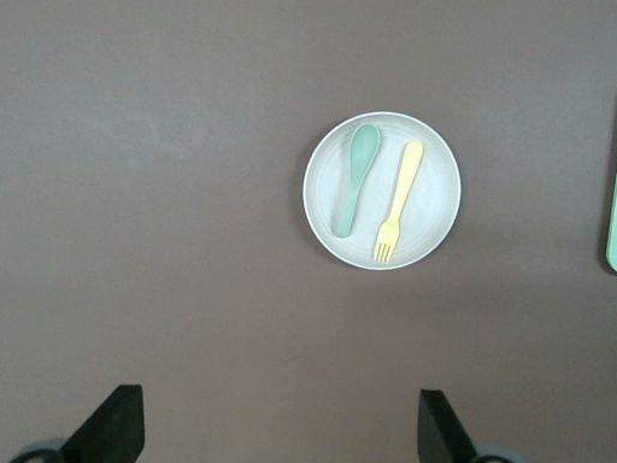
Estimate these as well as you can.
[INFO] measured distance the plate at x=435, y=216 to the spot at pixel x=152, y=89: 39.9 centimetres
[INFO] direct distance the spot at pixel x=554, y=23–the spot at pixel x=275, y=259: 46.7 centimetres
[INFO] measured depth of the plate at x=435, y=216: 60.8 centimetres
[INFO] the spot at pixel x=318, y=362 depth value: 64.3 centimetres
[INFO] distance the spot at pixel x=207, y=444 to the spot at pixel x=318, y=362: 20.0 centimetres
